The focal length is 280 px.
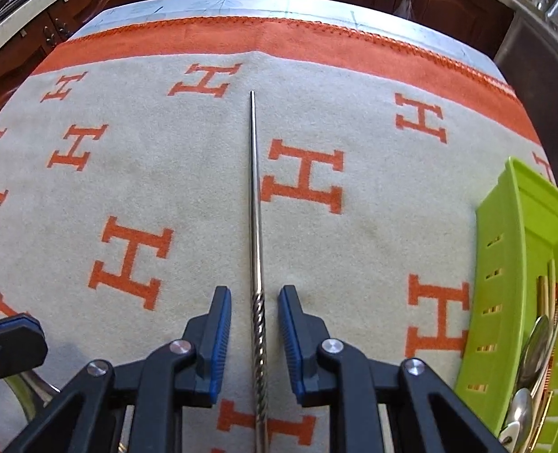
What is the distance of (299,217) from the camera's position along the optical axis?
0.144 metres

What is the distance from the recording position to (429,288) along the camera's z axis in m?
0.131

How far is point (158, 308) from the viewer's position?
0.398 ft

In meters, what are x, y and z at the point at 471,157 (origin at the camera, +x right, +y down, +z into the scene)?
(0.151, -0.052, 0.171)

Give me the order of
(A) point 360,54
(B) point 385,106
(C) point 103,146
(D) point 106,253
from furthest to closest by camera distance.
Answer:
(A) point 360,54
(B) point 385,106
(C) point 103,146
(D) point 106,253

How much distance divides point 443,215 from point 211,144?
15.1 centimetres

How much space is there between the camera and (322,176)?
155 millimetres

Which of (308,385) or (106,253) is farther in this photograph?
(106,253)

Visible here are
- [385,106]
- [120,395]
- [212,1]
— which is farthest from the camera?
[212,1]

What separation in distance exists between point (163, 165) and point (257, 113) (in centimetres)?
7.1

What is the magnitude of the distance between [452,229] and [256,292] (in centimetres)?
12.3

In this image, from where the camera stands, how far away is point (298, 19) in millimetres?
240

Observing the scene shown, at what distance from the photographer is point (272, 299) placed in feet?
0.416

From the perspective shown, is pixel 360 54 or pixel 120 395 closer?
pixel 120 395

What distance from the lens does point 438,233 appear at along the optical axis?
144 millimetres

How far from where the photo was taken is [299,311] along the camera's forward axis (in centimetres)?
10.2

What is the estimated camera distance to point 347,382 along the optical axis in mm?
66

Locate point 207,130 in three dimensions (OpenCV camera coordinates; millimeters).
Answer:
(-46, -63, 166)

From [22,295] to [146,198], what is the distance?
0.112m

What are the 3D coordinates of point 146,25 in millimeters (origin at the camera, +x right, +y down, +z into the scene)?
(-153, -243, 235)

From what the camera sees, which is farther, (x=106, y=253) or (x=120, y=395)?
(x=106, y=253)

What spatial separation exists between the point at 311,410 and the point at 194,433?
0.185 ft

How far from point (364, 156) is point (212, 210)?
9.8 cm
